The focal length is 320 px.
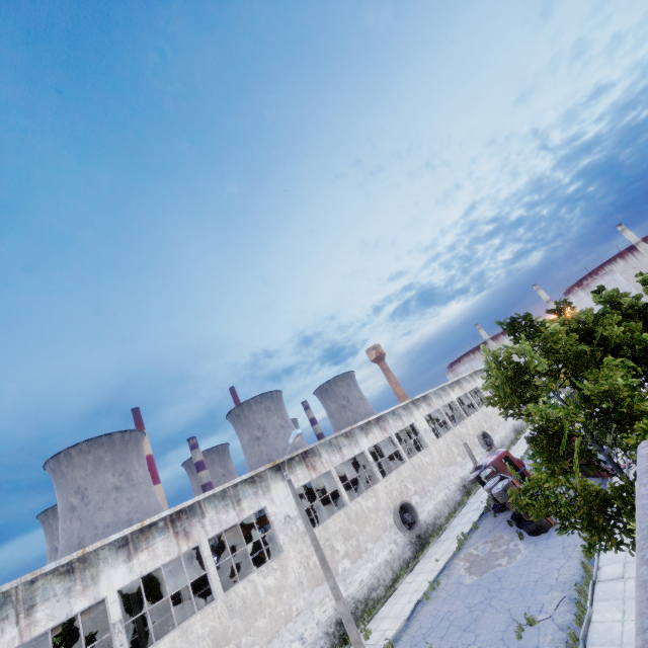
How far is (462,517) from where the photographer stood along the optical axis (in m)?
26.1

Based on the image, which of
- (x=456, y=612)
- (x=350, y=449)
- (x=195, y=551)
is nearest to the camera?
(x=456, y=612)

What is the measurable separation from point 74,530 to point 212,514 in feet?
298

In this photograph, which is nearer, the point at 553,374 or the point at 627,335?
the point at 553,374

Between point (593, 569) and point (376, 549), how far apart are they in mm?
12801

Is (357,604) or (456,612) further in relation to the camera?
(357,604)

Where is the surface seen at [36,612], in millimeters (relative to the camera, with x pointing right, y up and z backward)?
(-11019, -11058, -12438)

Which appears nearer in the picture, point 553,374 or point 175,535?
point 553,374

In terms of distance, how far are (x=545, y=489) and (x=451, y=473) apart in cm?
2418

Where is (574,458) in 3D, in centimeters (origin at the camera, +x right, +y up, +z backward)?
(611, -327, -790)

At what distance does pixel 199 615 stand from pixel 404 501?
50.7 ft

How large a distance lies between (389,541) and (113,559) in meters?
17.0

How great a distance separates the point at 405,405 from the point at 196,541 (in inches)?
887

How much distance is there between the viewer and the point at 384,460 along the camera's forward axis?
5212 cm

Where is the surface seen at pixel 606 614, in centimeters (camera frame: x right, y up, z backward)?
(933, -957, -1069)

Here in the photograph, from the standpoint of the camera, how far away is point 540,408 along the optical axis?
32.6ft

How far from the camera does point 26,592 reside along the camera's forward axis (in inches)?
495

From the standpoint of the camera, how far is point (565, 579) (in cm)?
1323

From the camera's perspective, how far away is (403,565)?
73.5ft

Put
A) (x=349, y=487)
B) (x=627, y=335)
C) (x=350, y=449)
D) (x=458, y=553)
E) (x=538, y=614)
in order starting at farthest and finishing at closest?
(x=349, y=487), (x=350, y=449), (x=458, y=553), (x=627, y=335), (x=538, y=614)

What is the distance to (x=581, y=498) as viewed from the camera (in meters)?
8.12

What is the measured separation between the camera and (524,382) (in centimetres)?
995

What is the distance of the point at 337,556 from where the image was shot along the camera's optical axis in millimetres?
20203
